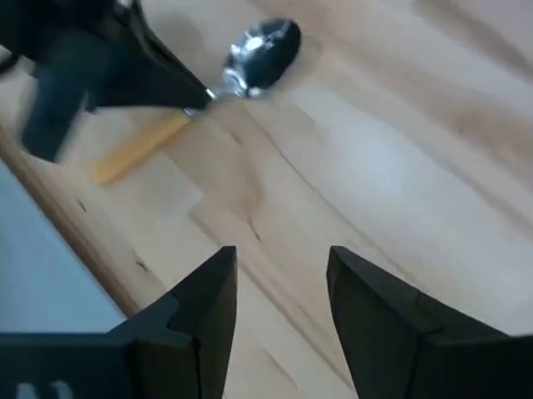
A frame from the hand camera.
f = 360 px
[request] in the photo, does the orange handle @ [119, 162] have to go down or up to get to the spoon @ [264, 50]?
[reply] Up
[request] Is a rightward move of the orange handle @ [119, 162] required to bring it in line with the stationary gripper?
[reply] Yes
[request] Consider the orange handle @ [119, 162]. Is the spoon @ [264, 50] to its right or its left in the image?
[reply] Right
